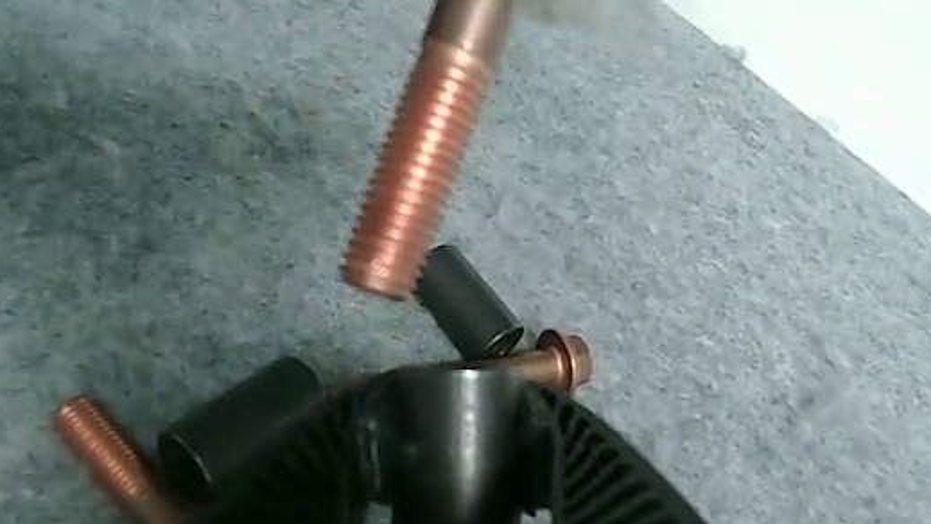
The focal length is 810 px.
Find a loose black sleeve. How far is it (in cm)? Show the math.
Position in the image: (467, 304)
Edges: (441, 327), (489, 286)
Apparent size = sqrt((489 - 441)^2 + (327 - 286)^2) = 63 px
Physical size: about 1.8 cm
Distance = focal length * physical size / apparent size = 810 * 1.8 / 63 = 23.1 cm
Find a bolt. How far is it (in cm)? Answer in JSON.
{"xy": [556, 358], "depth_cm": 22.5}
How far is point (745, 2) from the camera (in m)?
0.447
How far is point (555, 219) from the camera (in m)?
0.289
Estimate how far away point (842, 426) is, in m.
0.271
